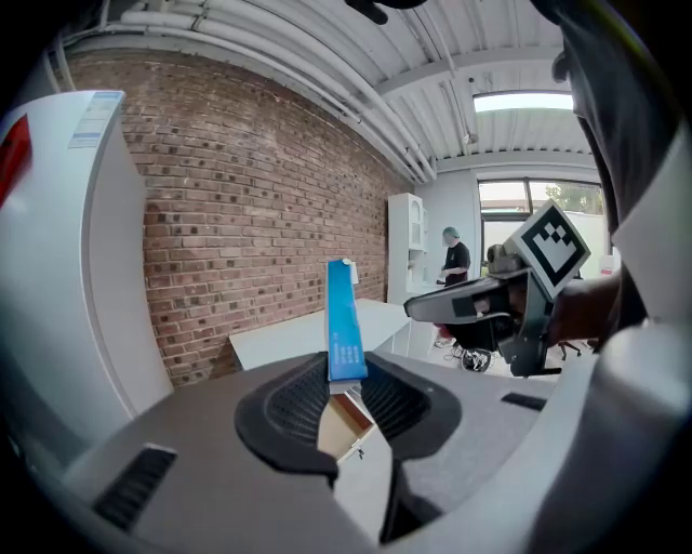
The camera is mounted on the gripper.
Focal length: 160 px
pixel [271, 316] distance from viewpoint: 969 millimetres
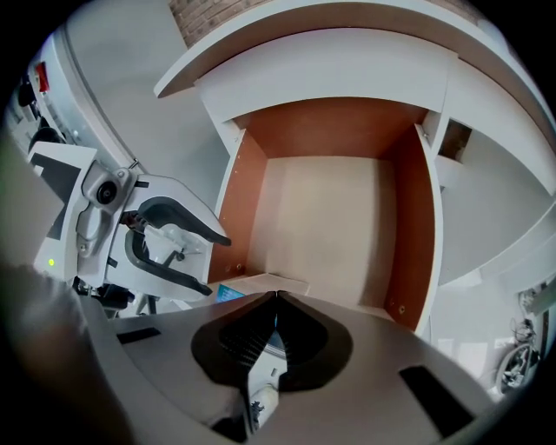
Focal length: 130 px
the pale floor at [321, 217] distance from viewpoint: 229 millimetres
